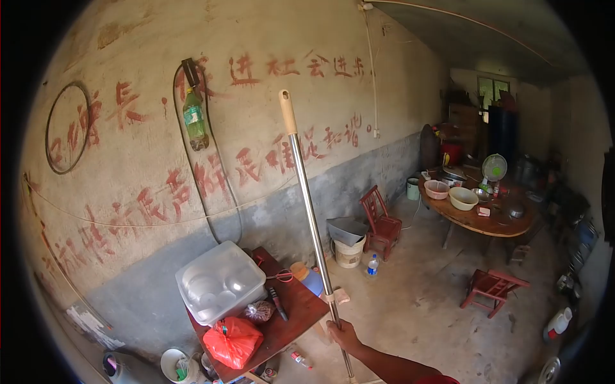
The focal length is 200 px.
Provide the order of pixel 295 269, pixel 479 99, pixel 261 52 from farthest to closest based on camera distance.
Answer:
1. pixel 479 99
2. pixel 295 269
3. pixel 261 52

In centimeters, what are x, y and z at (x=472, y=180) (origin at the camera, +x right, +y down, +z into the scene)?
(166.7, -18.5, 165.2)

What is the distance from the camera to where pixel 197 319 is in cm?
64.3

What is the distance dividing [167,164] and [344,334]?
1049mm

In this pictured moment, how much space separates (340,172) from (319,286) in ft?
3.225

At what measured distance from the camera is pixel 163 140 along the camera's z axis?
0.735 meters

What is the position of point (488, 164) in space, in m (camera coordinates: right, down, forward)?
(1.785, -0.344, 1.460)

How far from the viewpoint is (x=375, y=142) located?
79.00 inches

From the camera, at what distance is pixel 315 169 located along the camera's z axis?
4.899ft

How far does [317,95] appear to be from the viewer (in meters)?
1.337

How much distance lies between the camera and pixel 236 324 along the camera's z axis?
2.262ft

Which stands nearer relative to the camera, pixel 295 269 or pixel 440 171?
pixel 295 269

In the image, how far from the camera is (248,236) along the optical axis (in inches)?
49.11

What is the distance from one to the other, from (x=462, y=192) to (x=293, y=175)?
1.580 m

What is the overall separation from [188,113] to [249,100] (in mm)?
373

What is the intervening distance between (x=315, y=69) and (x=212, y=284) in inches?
60.18

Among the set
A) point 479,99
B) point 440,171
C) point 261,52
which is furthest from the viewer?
point 479,99

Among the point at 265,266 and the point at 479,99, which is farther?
the point at 479,99

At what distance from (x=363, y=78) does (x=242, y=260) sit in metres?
1.792

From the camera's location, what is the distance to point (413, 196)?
9.294 feet

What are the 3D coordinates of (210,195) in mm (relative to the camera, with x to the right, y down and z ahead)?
(-610, -7, 990)

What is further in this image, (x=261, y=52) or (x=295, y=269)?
(x=295, y=269)

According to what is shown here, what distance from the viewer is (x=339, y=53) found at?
4.347ft
